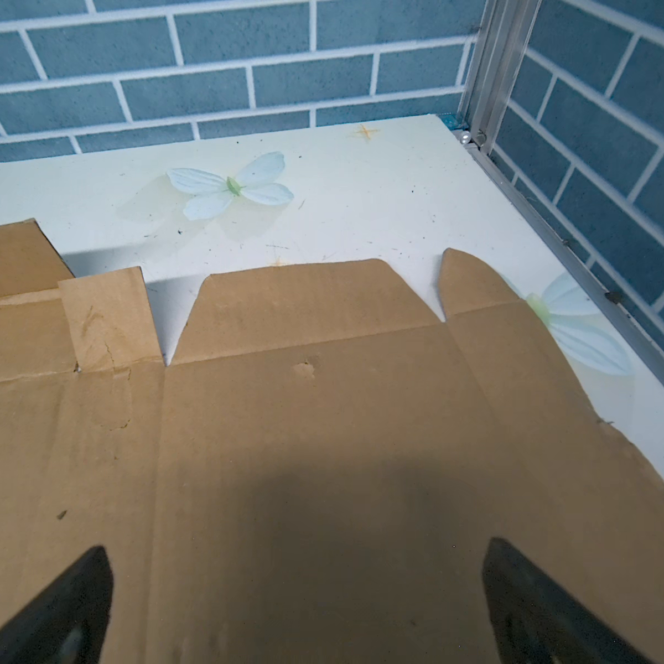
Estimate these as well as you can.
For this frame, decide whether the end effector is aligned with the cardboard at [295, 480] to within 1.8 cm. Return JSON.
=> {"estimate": false}
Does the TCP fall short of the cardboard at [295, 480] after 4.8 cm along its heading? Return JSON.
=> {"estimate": true}
